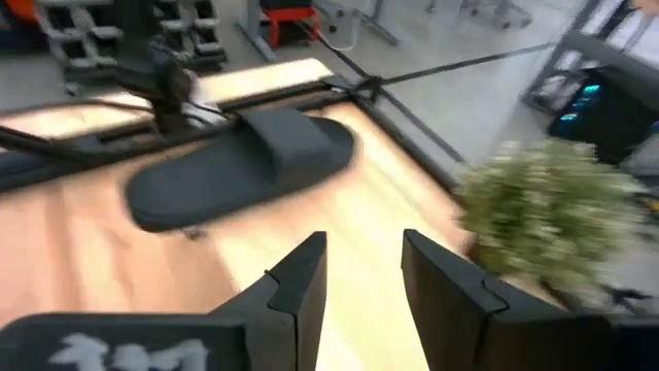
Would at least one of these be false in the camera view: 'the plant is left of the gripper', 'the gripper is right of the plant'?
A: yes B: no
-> A: yes
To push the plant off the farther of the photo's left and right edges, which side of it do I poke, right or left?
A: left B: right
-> B: right
